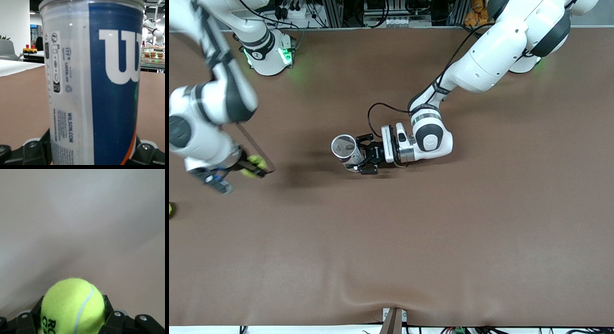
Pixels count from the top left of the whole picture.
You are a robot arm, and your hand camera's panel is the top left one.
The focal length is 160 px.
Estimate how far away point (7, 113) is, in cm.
39.7
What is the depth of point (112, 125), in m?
0.10
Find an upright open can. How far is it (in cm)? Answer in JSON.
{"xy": [93, 82], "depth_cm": 8.9}
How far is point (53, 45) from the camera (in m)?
0.09
